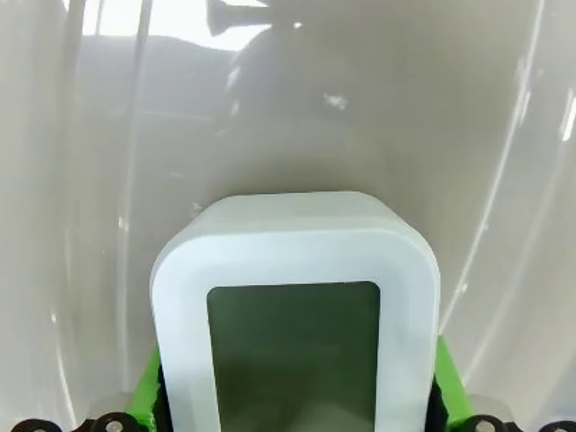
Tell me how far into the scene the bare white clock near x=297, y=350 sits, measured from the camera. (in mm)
Roughly 109 millimeters from the viewpoint.
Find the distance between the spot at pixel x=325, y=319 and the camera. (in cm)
10.6 centimeters or so.
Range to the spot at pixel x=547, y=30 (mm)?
That's 127 millimeters.
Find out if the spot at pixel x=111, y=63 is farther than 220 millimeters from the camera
No.
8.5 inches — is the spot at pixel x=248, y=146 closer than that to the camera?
Yes.
